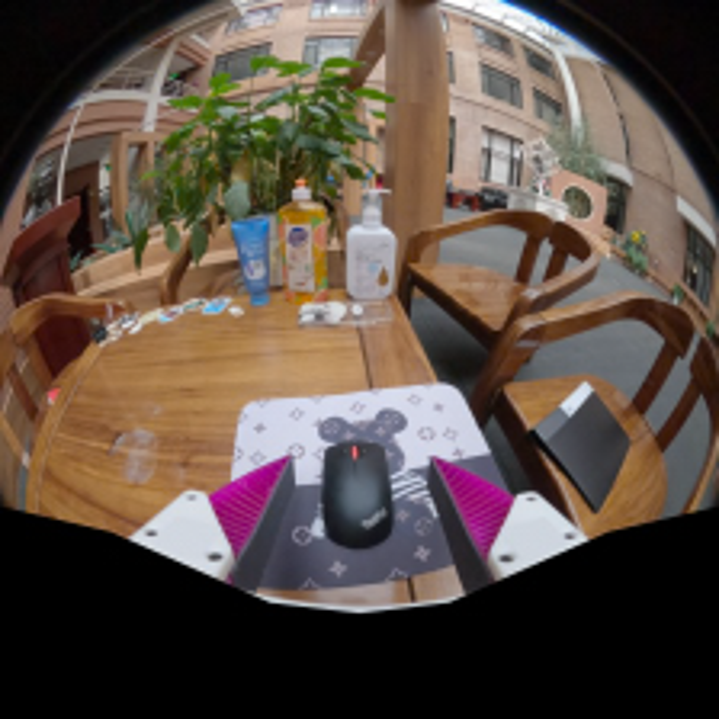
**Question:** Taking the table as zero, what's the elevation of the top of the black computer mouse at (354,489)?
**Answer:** 3.2 cm

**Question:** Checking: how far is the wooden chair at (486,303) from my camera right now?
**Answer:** 89.9 cm

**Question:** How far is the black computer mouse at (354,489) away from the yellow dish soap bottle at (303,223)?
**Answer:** 38.7 cm

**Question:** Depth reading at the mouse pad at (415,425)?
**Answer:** 28.2 cm

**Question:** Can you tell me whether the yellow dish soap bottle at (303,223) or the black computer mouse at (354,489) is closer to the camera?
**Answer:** the black computer mouse

